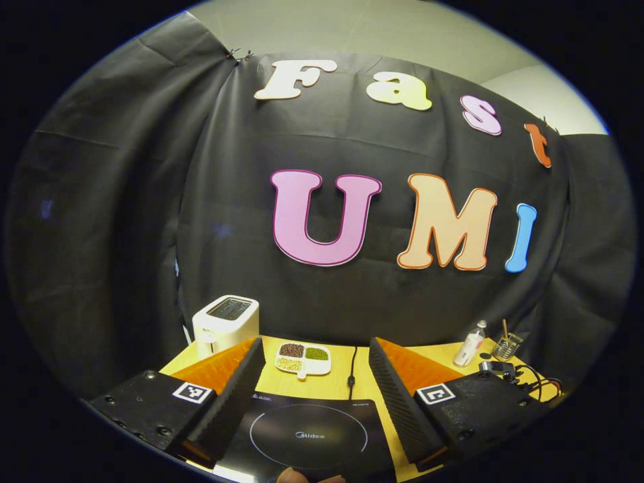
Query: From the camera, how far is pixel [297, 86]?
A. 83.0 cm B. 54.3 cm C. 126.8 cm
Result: B
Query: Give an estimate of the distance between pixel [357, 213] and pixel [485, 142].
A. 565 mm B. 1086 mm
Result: A
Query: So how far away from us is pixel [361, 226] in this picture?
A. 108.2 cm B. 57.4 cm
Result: B
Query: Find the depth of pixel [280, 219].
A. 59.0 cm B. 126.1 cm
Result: A
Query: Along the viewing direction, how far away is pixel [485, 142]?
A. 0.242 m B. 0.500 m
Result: B
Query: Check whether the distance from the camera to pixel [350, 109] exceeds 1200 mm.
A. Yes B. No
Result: B
